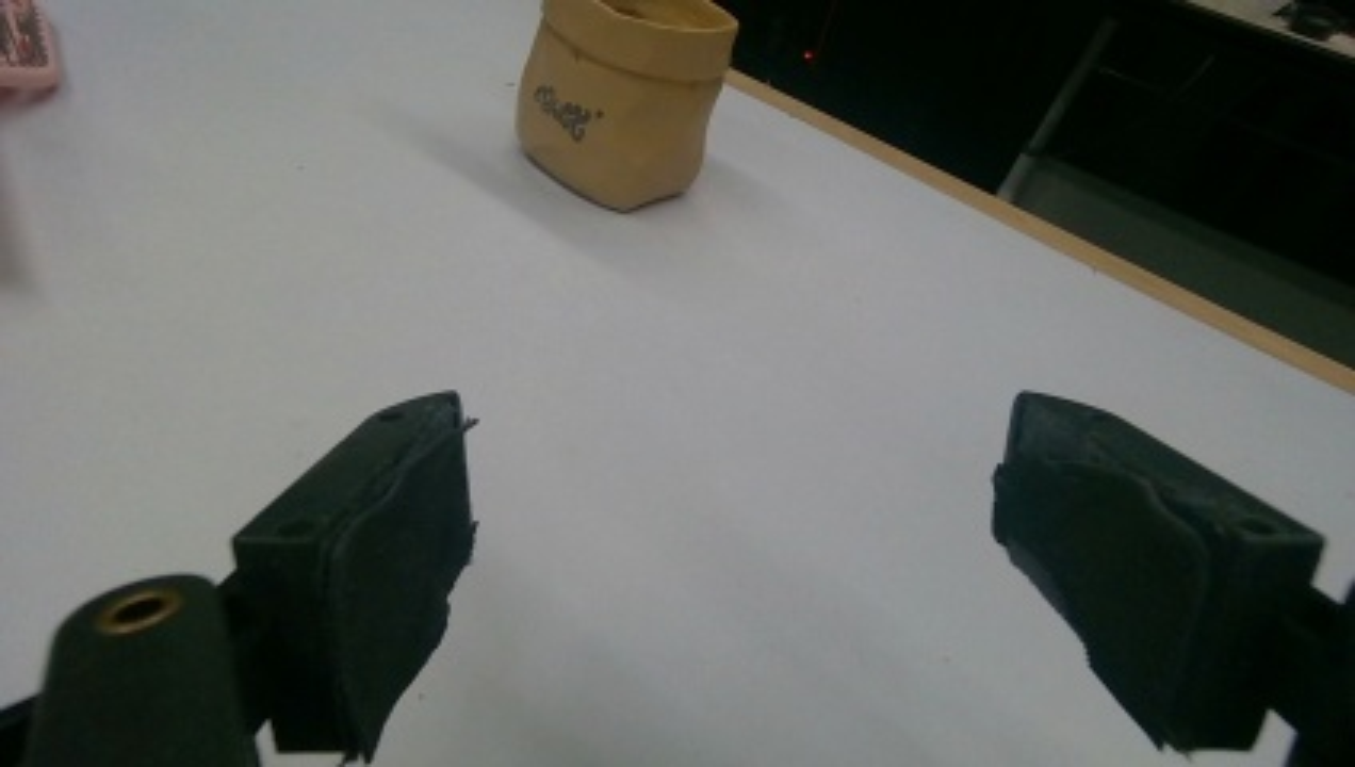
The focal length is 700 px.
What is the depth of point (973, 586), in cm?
18.8
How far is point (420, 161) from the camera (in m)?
0.290
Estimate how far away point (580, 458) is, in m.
0.190
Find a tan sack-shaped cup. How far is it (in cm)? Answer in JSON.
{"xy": [627, 62], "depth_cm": 25.6}
